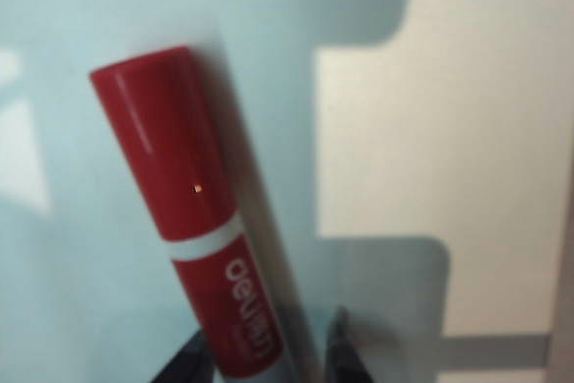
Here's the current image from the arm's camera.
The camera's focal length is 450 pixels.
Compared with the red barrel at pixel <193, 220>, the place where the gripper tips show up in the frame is lower.
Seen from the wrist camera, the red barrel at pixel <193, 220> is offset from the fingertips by 0.4 in left.
